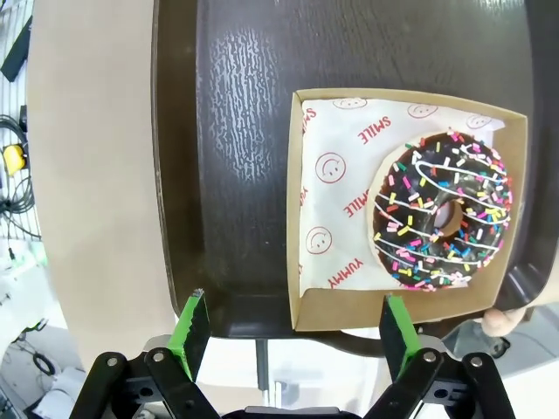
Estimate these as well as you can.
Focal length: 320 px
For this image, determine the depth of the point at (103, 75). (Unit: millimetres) About 363 millimetres.
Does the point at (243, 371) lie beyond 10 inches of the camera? yes
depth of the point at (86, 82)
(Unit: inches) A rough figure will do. That's 14 inches.
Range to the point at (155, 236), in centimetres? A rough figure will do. The depth is 43 centimetres.
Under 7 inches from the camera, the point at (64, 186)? no
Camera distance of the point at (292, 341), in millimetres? About 469 millimetres from the camera.
